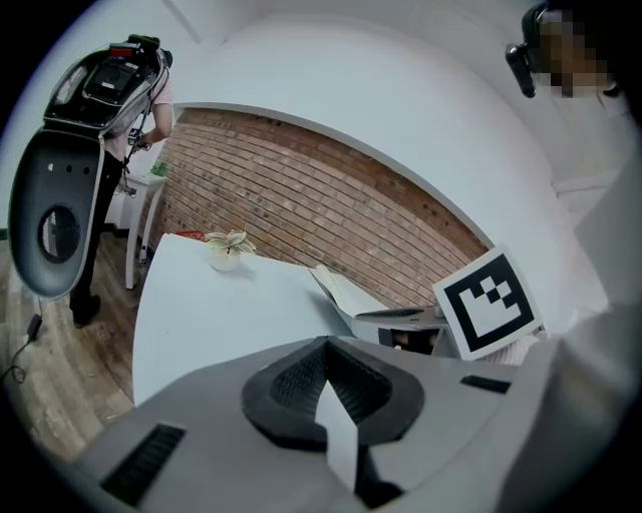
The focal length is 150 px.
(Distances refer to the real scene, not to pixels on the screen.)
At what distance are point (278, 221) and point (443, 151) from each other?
1.075 m

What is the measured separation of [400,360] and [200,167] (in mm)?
1466

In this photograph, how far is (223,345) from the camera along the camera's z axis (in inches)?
5.64

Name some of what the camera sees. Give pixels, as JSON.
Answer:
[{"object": "notebook", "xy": [341, 292]}]

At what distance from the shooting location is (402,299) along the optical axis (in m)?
0.877

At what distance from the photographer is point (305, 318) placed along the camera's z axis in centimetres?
29.1

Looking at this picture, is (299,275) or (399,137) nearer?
(299,275)

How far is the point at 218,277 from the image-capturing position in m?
0.252

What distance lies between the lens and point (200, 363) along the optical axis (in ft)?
0.351

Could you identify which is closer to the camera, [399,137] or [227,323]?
[227,323]

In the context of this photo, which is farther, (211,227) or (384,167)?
(211,227)

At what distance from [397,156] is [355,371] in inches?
36.10

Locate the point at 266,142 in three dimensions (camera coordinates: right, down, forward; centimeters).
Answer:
(-37.1, -76.5, 82.3)

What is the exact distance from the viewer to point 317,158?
0.819 meters

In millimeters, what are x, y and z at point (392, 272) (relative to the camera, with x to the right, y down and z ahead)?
(421, 83, 863)

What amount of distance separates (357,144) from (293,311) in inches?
34.55

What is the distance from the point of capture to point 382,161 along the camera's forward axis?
0.741m

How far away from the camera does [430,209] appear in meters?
0.806
